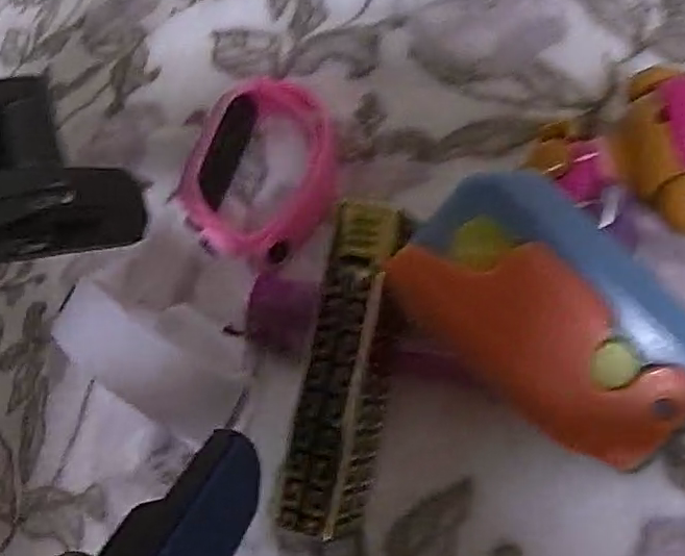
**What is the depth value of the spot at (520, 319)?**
Approximately 127mm

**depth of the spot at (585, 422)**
Approximately 125mm

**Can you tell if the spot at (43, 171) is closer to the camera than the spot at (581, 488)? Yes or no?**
Yes

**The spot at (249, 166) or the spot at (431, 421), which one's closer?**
The spot at (431, 421)

